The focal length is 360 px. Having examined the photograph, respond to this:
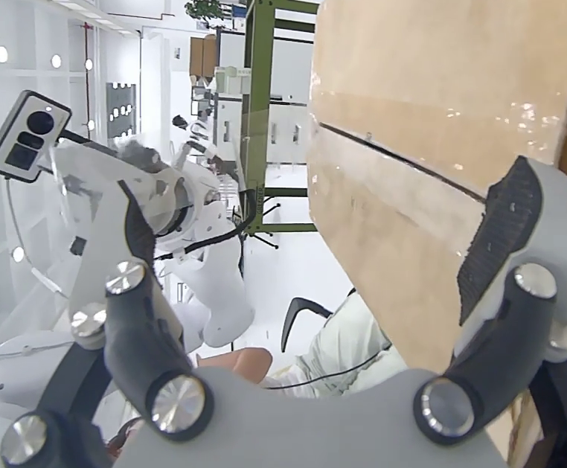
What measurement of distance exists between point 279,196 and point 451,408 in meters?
1.33

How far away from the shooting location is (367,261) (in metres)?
0.26

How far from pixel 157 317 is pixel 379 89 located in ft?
0.63

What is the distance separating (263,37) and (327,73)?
0.61m

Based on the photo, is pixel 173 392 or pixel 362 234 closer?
pixel 173 392

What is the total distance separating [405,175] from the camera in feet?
0.64

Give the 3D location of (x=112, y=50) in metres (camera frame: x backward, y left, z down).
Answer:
(-6.077, 3.099, -3.208)

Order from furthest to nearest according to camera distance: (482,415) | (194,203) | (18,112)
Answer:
1. (194,203)
2. (18,112)
3. (482,415)

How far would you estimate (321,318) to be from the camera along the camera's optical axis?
3.998ft

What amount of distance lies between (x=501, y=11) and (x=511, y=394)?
0.404ft

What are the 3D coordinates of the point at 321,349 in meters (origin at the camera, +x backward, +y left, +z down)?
(-0.986, -0.092, 0.296)

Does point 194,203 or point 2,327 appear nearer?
point 194,203

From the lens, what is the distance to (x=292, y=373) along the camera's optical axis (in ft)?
3.26

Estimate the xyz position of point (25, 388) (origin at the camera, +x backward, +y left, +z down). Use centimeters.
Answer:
(-47.7, 30.6, 18.1)

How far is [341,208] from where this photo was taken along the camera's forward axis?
1.027ft

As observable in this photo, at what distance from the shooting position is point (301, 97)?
201.4 cm

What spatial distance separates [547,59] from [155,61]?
6917mm

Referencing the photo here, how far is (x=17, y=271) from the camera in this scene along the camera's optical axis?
558.7cm

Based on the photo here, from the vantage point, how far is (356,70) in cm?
25.2

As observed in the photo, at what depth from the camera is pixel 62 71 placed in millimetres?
5929

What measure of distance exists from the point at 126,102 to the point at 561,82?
7230mm

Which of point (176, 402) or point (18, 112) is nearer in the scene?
point (176, 402)

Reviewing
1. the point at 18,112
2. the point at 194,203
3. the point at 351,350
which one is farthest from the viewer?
the point at 351,350
